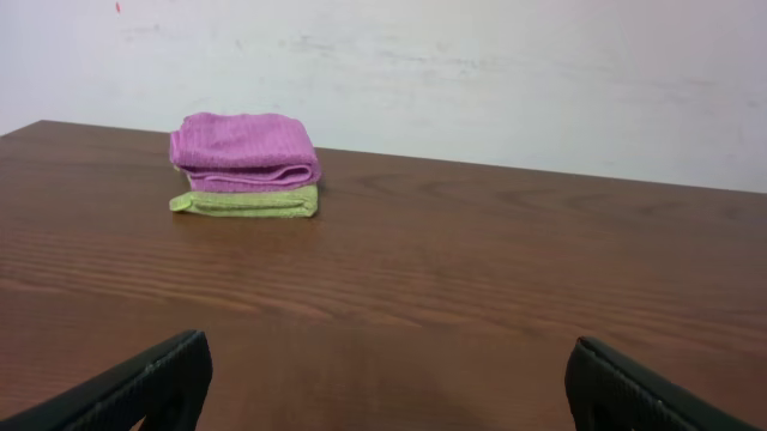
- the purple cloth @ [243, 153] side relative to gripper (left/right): left
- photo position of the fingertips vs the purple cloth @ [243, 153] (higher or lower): lower
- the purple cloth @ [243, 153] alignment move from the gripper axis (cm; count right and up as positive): -15.7, -5.5
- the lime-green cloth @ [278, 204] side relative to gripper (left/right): left
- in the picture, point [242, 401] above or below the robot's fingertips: below
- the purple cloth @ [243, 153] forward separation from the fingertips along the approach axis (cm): 34.4
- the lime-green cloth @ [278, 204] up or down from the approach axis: down
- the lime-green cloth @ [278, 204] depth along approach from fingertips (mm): 327
